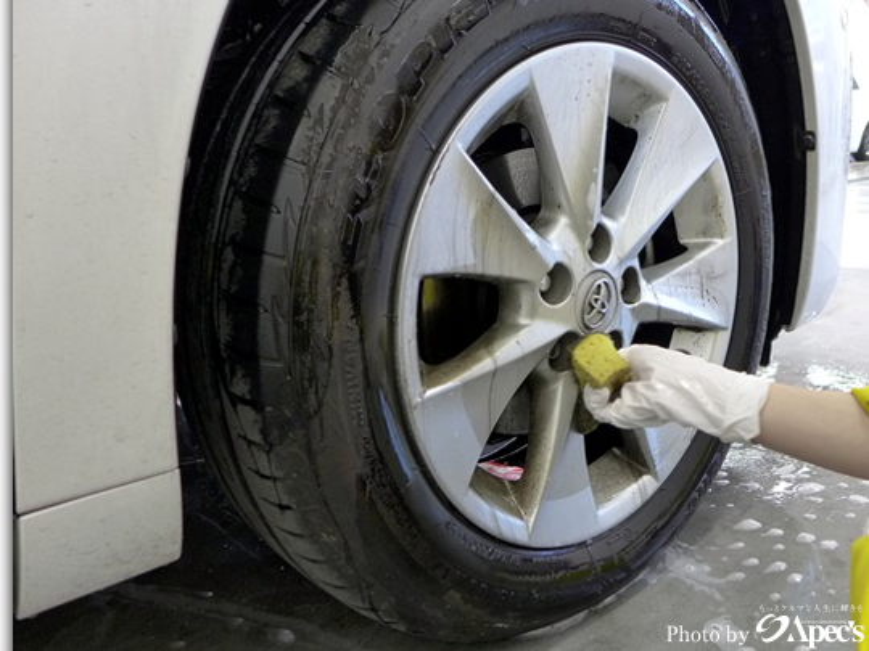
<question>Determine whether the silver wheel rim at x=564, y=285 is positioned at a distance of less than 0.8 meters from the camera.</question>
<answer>No.</answer>
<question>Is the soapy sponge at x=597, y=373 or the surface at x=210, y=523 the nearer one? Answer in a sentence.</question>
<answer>From the camera's viewpoint, the closer of the soapy sponge at x=597, y=373 and the surface at x=210, y=523 is the soapy sponge at x=597, y=373.</answer>
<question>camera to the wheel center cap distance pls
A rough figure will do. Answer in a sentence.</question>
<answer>From where the picture was taken, the wheel center cap is about 1.3 meters away.</answer>
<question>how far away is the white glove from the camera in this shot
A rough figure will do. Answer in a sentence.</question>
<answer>From the viewpoint of this photo, the white glove is 1.2 meters away.</answer>
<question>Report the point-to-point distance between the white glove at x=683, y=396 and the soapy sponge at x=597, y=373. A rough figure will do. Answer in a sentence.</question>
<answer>Going straight from the white glove at x=683, y=396 to the soapy sponge at x=597, y=373 covers 0.1 meters.</answer>
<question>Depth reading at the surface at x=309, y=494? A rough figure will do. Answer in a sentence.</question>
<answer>The camera sees the surface at x=309, y=494 at a depth of 1.2 meters.</answer>
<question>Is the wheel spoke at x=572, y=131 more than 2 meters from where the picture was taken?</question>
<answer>No.</answer>
